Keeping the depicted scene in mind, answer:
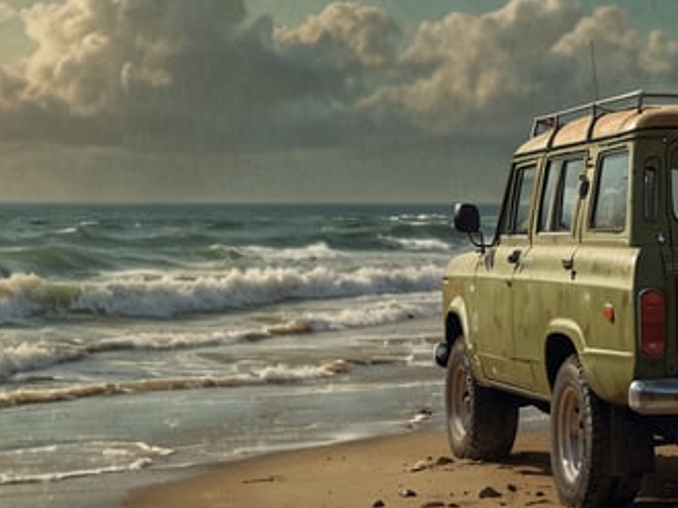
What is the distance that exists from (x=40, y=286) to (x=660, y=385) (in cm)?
2348

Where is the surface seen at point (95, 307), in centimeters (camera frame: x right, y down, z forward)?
(-458, 101, 3005)

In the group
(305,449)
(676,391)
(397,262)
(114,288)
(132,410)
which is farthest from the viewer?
(397,262)

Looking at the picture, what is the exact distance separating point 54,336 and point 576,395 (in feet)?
54.0

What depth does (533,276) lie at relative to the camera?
9299 millimetres

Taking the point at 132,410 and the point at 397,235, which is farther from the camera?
the point at 397,235

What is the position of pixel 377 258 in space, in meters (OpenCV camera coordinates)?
(1.36, 0.15, 56.82)

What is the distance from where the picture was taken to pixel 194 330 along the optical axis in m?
25.7

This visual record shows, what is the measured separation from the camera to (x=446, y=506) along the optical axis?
9088 mm

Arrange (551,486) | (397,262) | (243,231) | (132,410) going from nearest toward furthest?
(551,486) < (132,410) < (397,262) < (243,231)

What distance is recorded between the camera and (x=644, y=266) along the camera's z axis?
781 cm

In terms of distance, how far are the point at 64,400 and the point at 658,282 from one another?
9062 mm

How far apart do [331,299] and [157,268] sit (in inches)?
394

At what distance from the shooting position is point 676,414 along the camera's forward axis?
7.88m

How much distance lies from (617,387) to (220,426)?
6230mm

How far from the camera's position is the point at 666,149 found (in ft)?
26.7

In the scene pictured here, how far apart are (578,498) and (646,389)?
1.17 meters

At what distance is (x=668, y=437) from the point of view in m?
8.41

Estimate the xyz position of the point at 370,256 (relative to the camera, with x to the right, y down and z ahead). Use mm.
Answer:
(1169, 77, 58172)

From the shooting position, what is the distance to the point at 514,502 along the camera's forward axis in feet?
29.9

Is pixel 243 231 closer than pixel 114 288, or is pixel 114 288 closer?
pixel 114 288

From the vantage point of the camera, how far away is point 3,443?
12.6m

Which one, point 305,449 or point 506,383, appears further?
point 305,449
